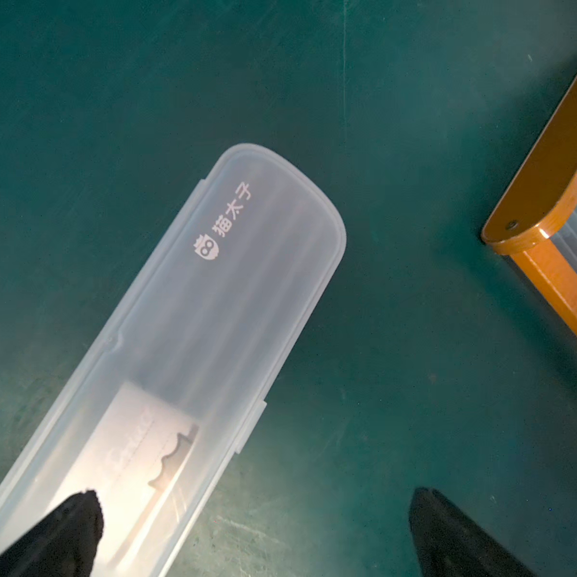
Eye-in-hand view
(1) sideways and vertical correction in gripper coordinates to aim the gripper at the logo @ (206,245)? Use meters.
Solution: Go 0.023 metres to the left and 0.045 metres up.
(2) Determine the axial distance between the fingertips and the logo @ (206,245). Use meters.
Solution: That'd be 0.077 metres.
